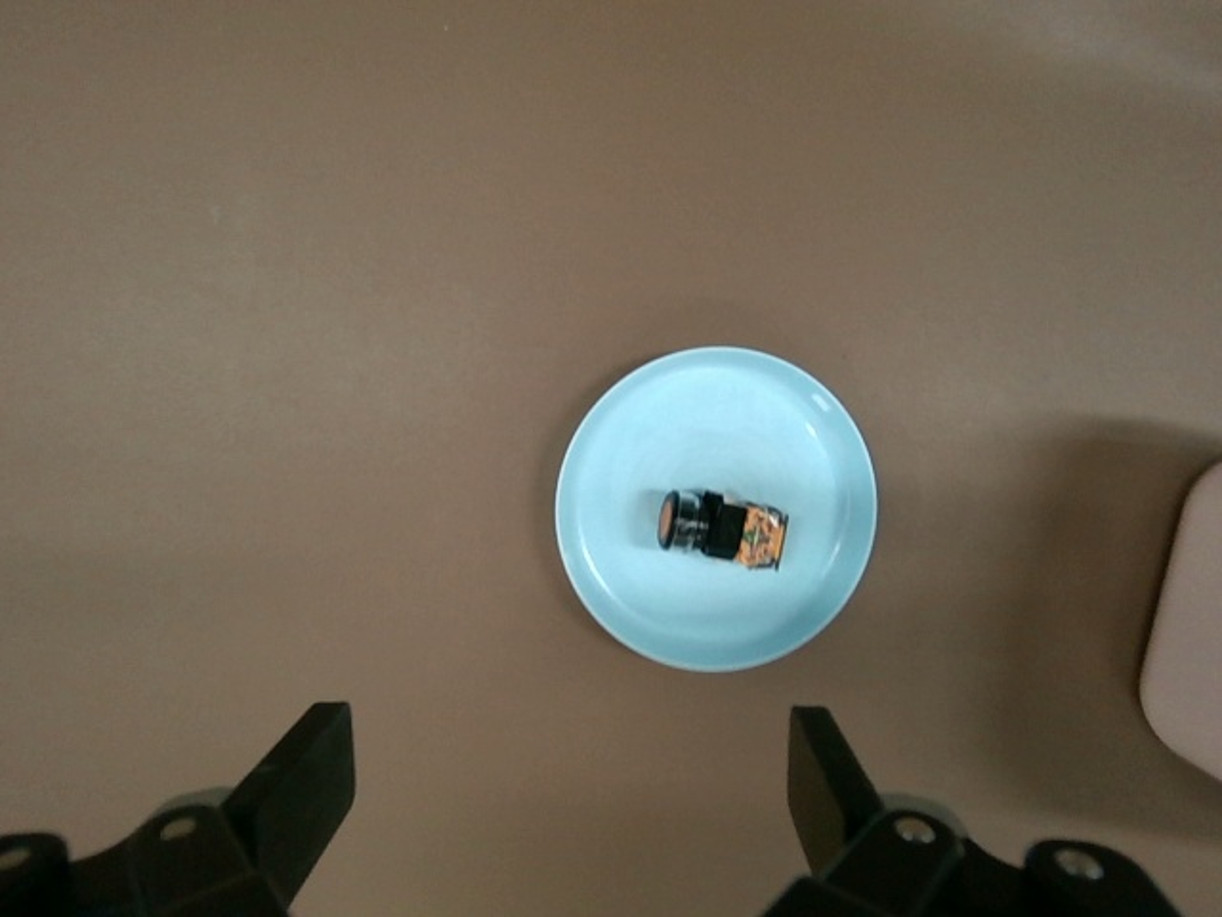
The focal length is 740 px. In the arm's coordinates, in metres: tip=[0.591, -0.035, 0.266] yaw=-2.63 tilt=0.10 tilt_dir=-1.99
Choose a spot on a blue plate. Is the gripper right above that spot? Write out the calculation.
Blue plate: at (732, 421)
Going straight down, the gripper lands at: (563, 565)
Offset right in the picture ~ 0.100 m
Offset up in the picture ~ 0.079 m
Picture right, in the arm's axes = (cos(yaw), sin(yaw)) = (cos(-2.63), sin(-2.63)) = (-0.872, -0.490)
Picture up, in the arm's axes = (-sin(yaw), cos(yaw)) = (0.490, -0.872)
Move = offset right * picture right + offset up * picture up = 0.100 * (-0.872, -0.490) + 0.079 * (0.490, -0.872) = (-0.048, -0.118) m
New position = tip + move = (0.591, -0.035) + (-0.048, -0.118) = (0.543, -0.153) m
Length of the move = sqrt((-0.048)**2 + (-0.118)**2) = 0.127 m
Lined up (within 0.02 m)? 0.127 >= 0.02, so no
